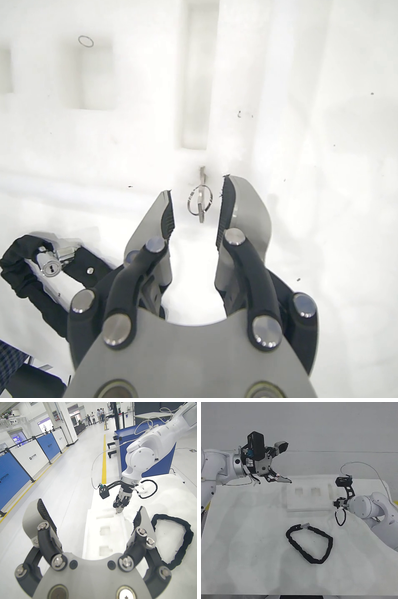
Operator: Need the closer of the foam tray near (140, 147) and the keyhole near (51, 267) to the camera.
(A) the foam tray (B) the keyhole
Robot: A
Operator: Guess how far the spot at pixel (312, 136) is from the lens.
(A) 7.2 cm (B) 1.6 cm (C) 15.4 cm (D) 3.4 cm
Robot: C
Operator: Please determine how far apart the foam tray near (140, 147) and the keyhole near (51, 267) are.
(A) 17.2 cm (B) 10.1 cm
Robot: A
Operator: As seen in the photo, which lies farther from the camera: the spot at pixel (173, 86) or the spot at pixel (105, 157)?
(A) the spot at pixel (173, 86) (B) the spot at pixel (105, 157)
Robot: B
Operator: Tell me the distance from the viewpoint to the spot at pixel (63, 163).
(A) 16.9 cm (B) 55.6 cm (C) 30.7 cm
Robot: A
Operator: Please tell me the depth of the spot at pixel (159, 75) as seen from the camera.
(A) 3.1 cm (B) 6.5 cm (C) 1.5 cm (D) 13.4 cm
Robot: D
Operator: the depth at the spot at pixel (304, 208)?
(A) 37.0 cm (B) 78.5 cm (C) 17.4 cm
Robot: C
